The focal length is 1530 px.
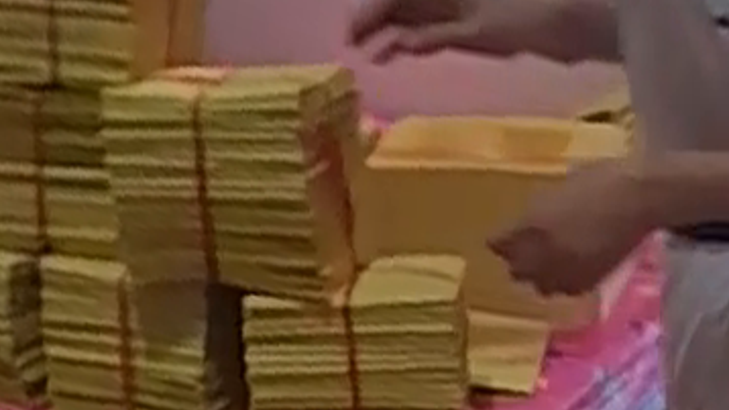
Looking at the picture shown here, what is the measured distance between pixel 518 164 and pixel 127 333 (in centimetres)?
49.4

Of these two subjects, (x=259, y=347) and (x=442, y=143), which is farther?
(x=442, y=143)

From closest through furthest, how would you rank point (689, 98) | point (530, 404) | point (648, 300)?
point (689, 98) < point (530, 404) < point (648, 300)

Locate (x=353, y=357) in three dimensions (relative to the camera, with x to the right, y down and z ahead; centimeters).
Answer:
(-0.8, 12.0, 120.5)

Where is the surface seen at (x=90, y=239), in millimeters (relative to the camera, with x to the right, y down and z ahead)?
(-222, 28, 1268)

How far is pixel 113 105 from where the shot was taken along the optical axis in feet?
3.988

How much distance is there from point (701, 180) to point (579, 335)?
484 millimetres

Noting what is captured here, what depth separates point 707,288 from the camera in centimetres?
117.9

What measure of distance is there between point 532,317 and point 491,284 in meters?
0.065

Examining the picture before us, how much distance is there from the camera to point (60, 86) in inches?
49.81

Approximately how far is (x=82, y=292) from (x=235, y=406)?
0.159 metres

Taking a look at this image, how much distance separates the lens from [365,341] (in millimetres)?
1194

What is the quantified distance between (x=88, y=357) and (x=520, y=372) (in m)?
0.387

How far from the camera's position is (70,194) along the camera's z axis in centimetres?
127.7

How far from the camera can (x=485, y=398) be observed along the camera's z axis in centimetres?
132.6

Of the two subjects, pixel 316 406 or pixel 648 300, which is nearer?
pixel 316 406

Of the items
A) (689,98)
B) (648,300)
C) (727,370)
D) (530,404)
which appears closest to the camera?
(689,98)

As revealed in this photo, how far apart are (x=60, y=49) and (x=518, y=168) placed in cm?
51.9

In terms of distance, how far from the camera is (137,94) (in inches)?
46.96

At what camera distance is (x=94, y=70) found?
1.234m

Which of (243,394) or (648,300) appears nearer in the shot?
(243,394)

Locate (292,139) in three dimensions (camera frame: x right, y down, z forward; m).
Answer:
(-0.052, -0.047, 1.112)

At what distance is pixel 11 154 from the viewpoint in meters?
1.311
